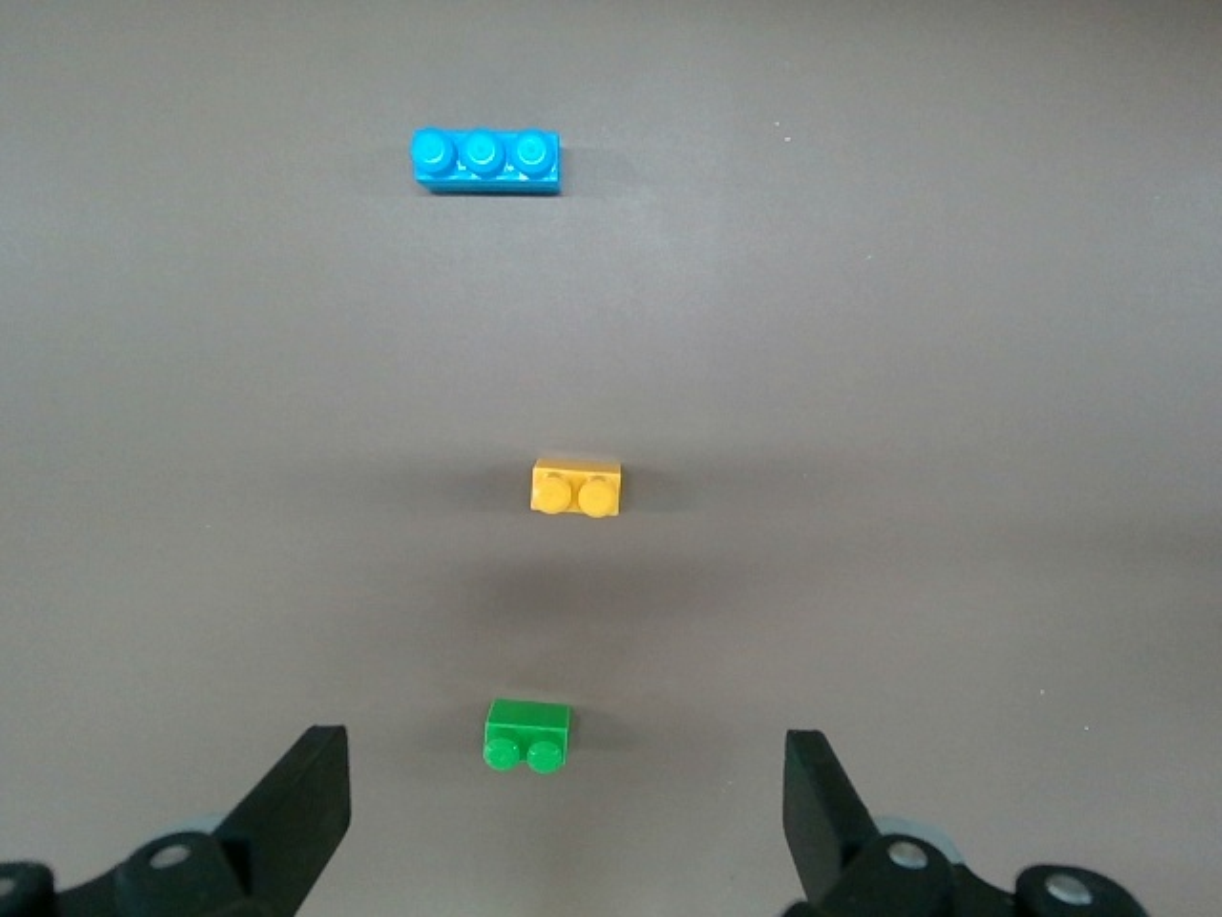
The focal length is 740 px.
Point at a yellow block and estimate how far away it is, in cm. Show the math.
Pixel: (562, 486)
Opposite edges: (533, 486), (619, 490)
Apparent span = sqrt((619 - 533)^2 + (490 - 486)^2) = 86 px
Real span: about 6.0 cm
Distance = focal length * real span / apparent span = 740 * 6.0 / 86 = 51.6 cm
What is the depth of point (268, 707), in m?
0.593
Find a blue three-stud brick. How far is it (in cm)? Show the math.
Pixel: (482, 161)
Opposite edges: (412, 158), (559, 163)
Apparent span = sqrt((559 - 412)^2 + (163 - 158)^2) = 147 px
Real span: about 9.4 cm
Distance = focal length * real span / apparent span = 740 * 9.4 / 147 = 47.3 cm
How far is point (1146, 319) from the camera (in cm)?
54.8
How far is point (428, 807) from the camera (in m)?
0.615
